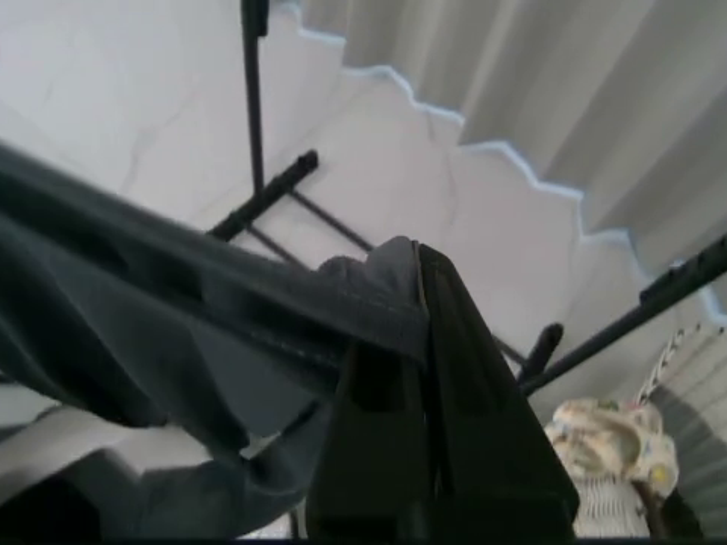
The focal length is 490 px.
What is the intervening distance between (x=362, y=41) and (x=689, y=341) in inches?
44.11

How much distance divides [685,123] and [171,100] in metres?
1.198

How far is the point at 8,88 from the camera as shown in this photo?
1.208 metres

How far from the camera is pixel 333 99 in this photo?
4.497 ft

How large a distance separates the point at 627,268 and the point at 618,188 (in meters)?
0.222

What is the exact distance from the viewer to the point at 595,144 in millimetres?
1160

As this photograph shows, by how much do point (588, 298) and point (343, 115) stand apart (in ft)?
2.627

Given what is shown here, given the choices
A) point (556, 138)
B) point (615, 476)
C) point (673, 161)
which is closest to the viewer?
point (615, 476)

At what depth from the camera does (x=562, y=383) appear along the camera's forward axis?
41.84 inches

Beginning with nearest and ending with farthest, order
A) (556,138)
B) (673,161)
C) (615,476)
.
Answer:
(615,476)
(673,161)
(556,138)

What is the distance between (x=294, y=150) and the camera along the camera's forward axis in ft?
4.155

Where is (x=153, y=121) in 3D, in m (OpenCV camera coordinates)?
(-0.532, -0.383, 1.236)

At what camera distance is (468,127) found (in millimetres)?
1311

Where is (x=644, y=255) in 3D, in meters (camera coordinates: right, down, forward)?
(0.710, -0.044, 1.221)

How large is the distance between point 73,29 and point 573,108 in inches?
52.83

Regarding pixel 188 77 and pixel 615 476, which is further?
pixel 188 77

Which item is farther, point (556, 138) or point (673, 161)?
point (556, 138)

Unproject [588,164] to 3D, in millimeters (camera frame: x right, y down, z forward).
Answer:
(564, -272, 1215)

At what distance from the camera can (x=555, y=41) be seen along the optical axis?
1072 mm

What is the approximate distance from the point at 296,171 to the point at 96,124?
0.509 meters

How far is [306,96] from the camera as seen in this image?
1.361 metres

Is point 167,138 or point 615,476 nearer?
point 615,476

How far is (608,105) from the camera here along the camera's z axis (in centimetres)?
107.1
